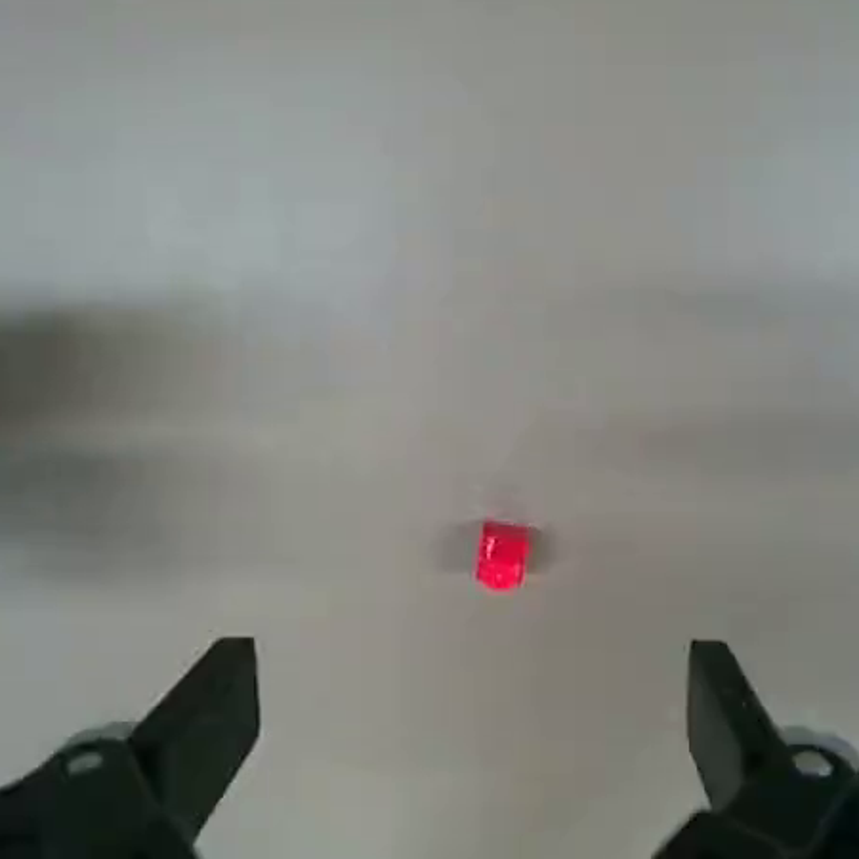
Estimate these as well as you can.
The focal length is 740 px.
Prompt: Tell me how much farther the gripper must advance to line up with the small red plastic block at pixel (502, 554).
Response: 13.6 in.

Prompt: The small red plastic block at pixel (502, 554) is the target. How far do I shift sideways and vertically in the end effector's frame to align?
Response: 0.3 in to the left, 3.6 in down.

